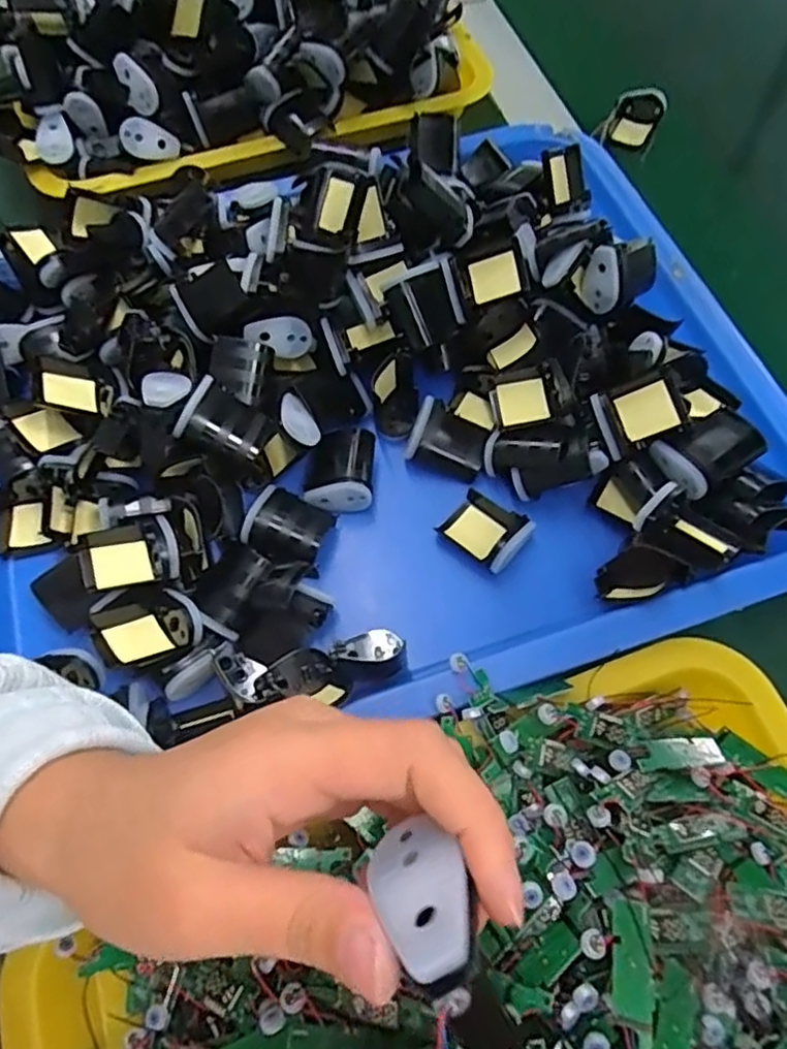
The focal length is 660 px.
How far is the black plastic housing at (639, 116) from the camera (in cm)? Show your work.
Opposite edges: (652, 87), (619, 150)
True size ≈ 5.5 cm
Size in pixels = √((652 − 619)² + (150 − 87)²) = 71 px
Distance from the camera = focal length × true size ÷ size in pixels = 660 × 5.5 ÷ 71 = 51.1 cm
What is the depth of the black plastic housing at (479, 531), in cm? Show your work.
Opposite edges: (458, 508), (518, 552)
True size ≈ 3.9 cm
Size in pixels = √((518 − 458)² + (552 − 508)²) = 74 px
Distance from the camera = focal length × true size ÷ size in pixels = 660 × 3.9 ÷ 74 = 34.8 cm
